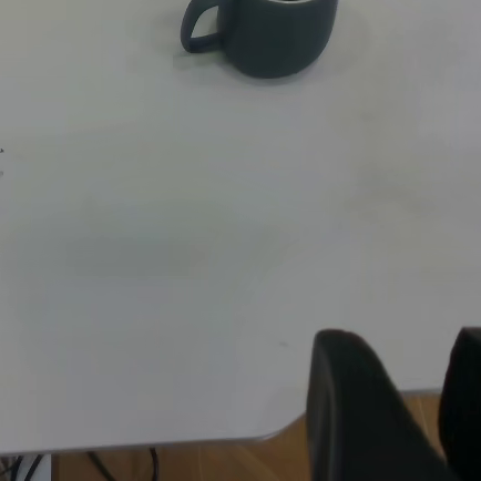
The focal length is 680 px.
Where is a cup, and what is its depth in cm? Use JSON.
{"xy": [283, 16], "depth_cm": 50.7}
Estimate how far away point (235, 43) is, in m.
0.55
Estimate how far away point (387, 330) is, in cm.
47.1
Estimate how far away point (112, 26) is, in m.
0.60
